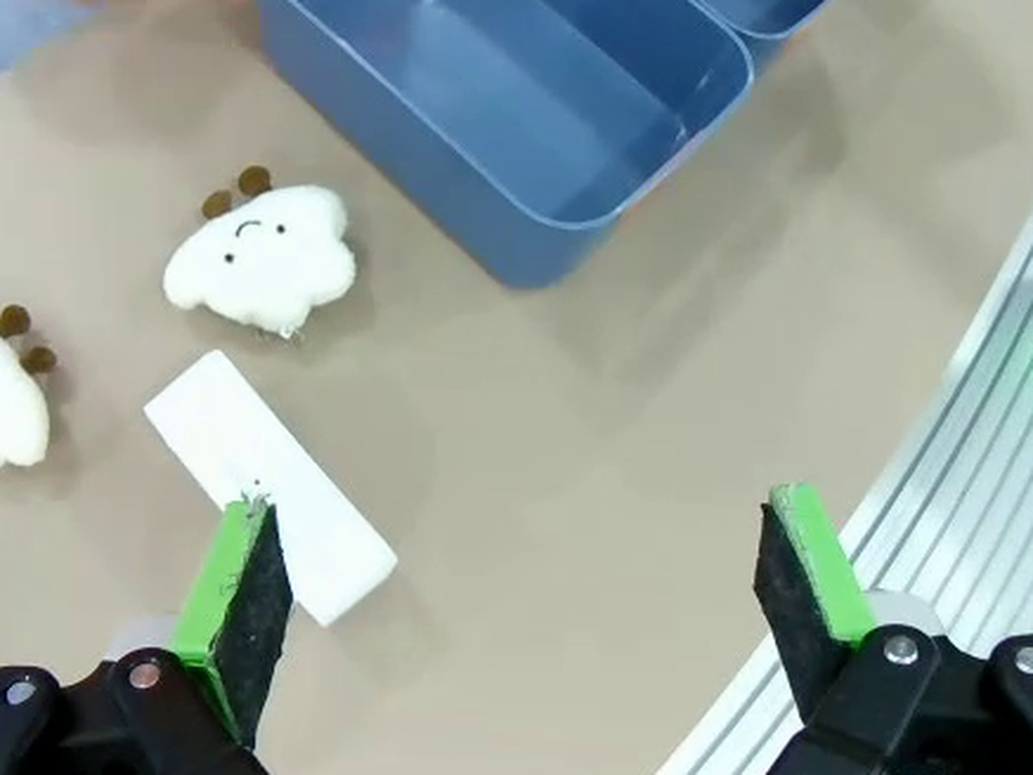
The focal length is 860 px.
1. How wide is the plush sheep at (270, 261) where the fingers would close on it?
0.091 m.
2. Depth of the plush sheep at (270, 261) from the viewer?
0.437 m.
